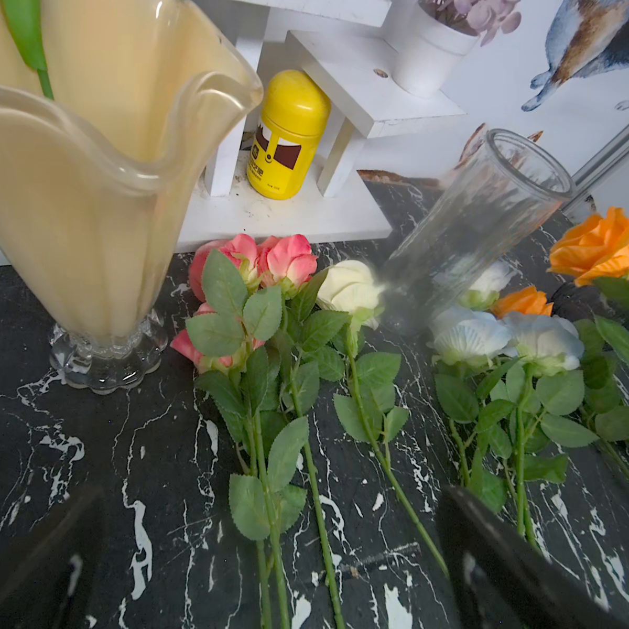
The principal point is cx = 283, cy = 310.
Operator: Could you work out the 3D offset from the gripper's fingertips to the small purple potted plant? Three numbers please, in cm, along the camera axes: x forward, y left, z up.
Robot: (21.5, -15.3, 28.4)
Operator: how far away is the pink rose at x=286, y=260 from the gripper's fingertips in x, y and z? use cm and camera axes x forward, y left, z up, measuring from the fingertips.
Robot: (25.5, -1.2, 9.3)
